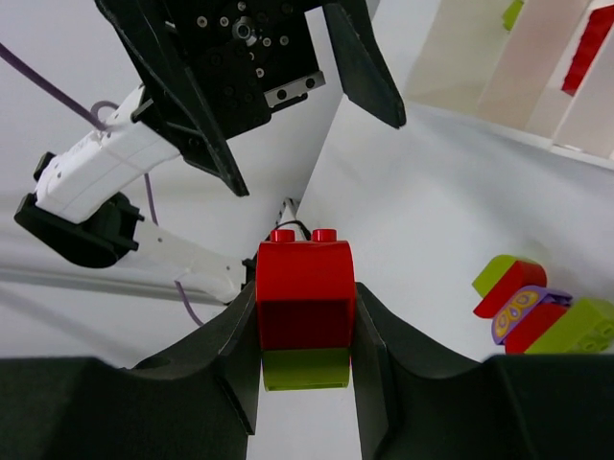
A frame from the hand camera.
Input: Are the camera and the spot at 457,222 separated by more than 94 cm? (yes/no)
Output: No.
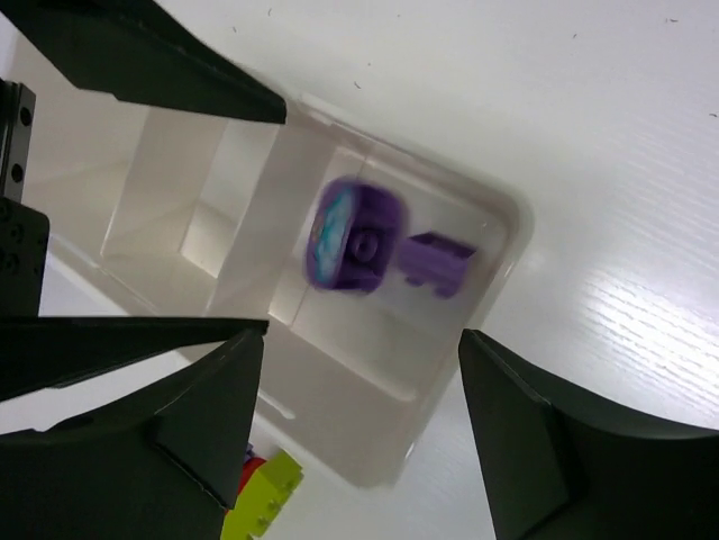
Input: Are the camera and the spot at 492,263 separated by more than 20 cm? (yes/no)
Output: Yes.
